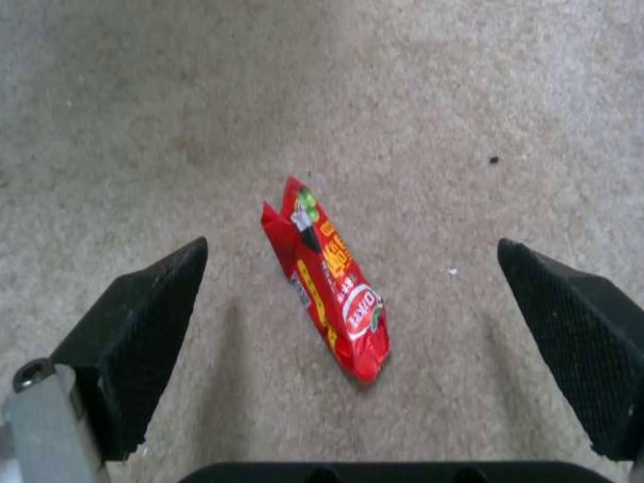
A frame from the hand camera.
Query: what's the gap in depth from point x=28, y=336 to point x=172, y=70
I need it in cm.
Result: 6.6
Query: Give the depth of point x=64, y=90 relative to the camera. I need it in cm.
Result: 20.2
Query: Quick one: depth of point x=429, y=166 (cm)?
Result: 20.6
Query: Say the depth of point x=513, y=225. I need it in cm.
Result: 19.5
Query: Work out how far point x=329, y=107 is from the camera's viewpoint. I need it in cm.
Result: 21.7
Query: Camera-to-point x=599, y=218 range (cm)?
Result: 20.3
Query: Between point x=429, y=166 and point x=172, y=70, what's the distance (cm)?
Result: 17.1
